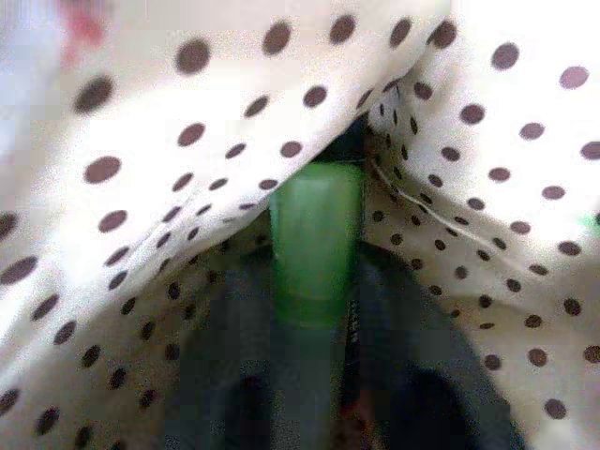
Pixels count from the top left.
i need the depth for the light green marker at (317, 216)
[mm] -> 82 millimeters.
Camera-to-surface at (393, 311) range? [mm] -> 70 millimeters.
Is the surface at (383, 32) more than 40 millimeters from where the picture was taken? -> Yes.
